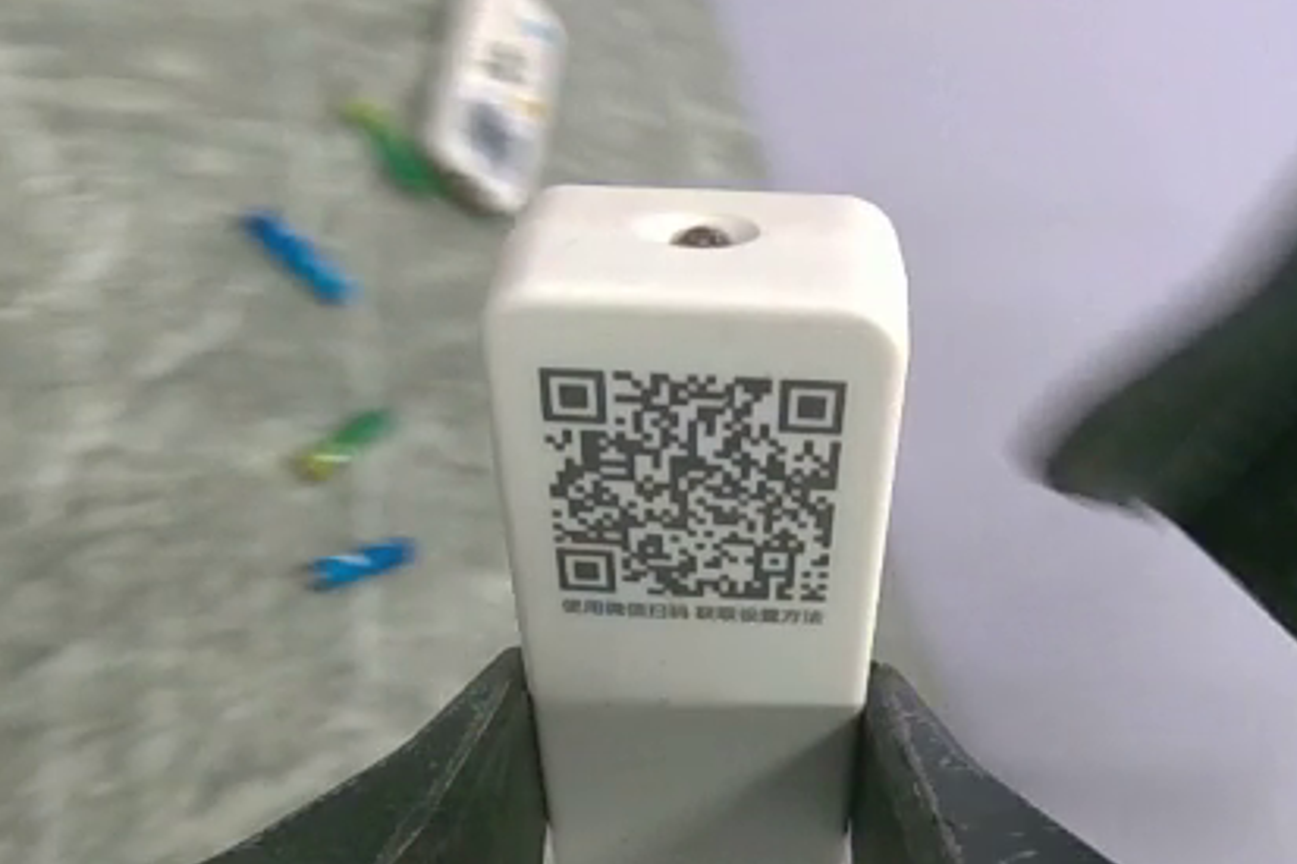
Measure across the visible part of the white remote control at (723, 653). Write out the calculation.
Real span ≈ 3.4 cm
Endpoints: (526, 653), (871, 653)
Apparent span = 871 - 526 = 345 px
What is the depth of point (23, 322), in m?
0.345
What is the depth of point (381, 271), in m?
0.473
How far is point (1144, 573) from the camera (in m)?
0.773
